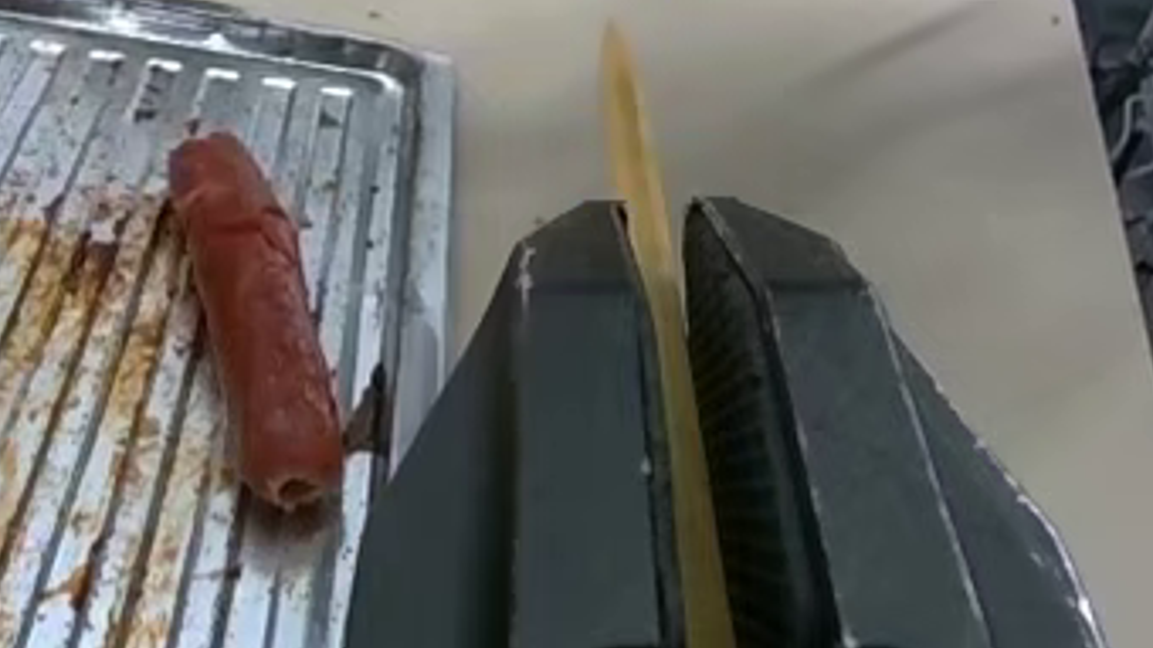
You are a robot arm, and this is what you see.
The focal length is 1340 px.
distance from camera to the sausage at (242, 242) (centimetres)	23.5
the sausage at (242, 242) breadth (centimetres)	1.7
